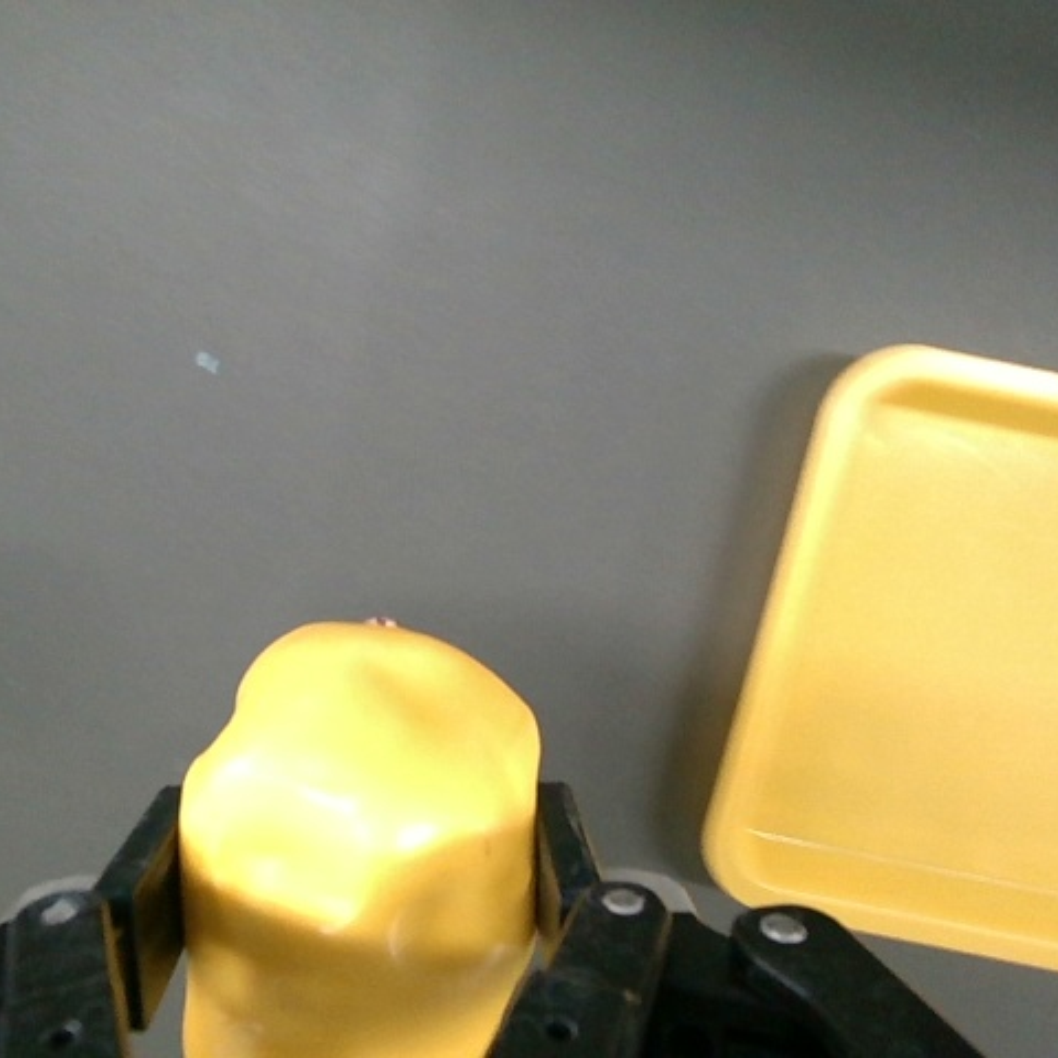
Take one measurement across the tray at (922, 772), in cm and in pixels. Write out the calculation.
Real span ≈ 26.6 cm
Edges: (905, 937), (1019, 366)
Span in the image = sqrt((1019 - 905)^2 + (937 - 366)^2) = 582 px
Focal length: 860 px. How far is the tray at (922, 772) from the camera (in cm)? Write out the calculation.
Distance = focal length * real span / span in the image = 860 * 26.6 / 582 = 39.3 cm
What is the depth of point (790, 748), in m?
0.41
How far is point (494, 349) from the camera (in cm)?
38.8
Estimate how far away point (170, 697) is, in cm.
42.2
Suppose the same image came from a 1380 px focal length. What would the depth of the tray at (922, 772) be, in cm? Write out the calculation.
Distance = focal length * real span / span in the image = 1380 * 26.6 / 582 = 63.1 cm
